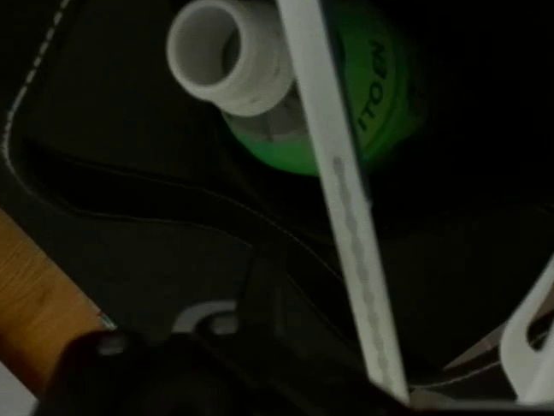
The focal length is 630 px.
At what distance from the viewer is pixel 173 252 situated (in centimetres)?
46.9

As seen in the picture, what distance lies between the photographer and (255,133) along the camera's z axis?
0.194 meters

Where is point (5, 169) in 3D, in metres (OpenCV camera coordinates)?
(-0.191, -0.027, 0.462)

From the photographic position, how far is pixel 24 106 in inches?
7.56

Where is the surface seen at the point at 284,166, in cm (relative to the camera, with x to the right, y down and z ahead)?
(0.3, -1.4, 20.8)

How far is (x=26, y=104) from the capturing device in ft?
0.627

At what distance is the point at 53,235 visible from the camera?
18.44 inches

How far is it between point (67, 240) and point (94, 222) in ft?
0.080

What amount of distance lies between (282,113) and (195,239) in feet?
0.955

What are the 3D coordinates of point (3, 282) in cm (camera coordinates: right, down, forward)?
(-40.8, 11.1, 98.5)

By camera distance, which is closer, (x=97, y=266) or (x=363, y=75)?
(x=363, y=75)

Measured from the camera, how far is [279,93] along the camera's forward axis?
170 mm

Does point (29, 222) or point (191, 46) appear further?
point (29, 222)

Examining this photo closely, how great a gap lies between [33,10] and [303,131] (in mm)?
80

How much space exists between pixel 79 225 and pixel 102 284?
48 millimetres

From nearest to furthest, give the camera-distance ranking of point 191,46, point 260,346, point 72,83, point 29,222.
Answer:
point 260,346 → point 191,46 → point 72,83 → point 29,222

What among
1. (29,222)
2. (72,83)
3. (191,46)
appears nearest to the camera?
(191,46)

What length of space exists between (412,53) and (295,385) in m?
0.150

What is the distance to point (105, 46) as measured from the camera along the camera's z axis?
0.409 meters

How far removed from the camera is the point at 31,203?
0.467m

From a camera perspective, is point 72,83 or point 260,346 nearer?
point 260,346

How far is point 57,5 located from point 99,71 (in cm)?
24.9

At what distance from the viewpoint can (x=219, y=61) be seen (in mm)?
166
